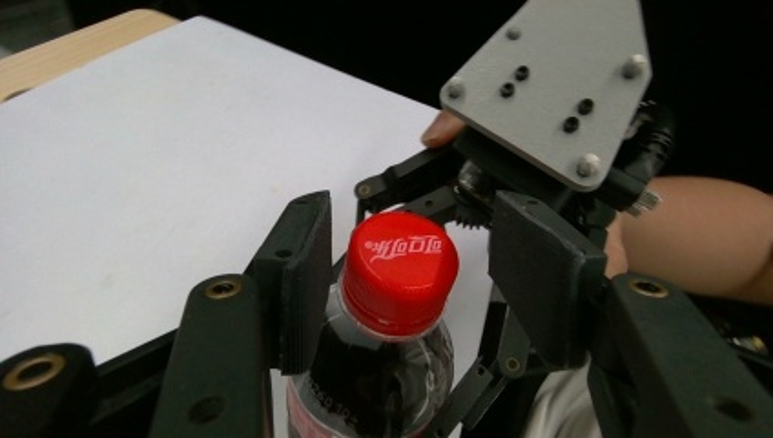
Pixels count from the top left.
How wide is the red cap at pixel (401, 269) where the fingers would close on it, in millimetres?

~27 millimetres.

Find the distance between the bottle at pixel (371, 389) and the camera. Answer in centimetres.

~11.4 centimetres.

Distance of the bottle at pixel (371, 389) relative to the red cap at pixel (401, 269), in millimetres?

~42 millimetres.

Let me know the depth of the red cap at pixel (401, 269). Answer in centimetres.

~9.6 centimetres.

